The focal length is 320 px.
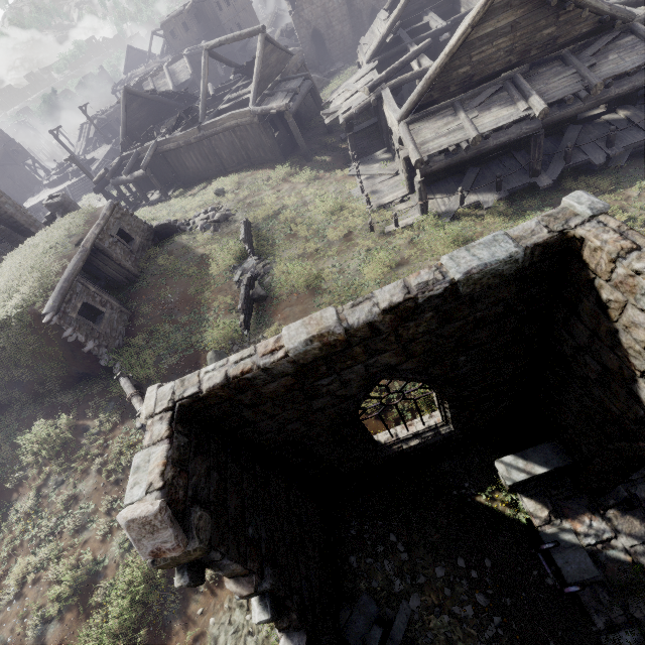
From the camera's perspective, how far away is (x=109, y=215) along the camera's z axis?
15.7m

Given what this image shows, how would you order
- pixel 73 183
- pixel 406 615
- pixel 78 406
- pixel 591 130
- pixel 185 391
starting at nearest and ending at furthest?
pixel 185 391 → pixel 406 615 → pixel 78 406 → pixel 591 130 → pixel 73 183

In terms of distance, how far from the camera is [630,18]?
11.7m

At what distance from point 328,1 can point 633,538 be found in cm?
4819

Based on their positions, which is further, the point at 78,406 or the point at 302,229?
the point at 302,229

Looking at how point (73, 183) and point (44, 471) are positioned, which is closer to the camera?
point (44, 471)

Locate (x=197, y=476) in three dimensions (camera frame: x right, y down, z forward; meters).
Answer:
(-1.56, 1.92, 4.02)

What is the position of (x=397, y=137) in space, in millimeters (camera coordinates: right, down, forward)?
(3319, -8176, 14258)

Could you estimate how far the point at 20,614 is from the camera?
24.7 ft

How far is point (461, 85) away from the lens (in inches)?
516

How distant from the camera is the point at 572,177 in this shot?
13.3 m

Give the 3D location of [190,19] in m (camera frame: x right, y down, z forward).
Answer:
(-16.15, -37.18, 39.59)

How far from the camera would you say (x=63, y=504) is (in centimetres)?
937

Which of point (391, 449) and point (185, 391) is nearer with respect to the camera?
point (185, 391)

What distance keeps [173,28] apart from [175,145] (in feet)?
100.0

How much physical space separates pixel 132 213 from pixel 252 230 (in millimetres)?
6461

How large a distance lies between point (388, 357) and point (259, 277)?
11.0 meters

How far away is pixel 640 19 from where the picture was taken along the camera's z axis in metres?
11.7

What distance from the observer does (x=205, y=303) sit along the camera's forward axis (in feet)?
46.1

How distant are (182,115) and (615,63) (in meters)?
23.6

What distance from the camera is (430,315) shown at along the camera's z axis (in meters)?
4.05

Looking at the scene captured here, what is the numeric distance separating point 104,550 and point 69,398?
5.79 meters

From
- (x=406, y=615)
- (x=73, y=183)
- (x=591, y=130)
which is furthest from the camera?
(x=73, y=183)
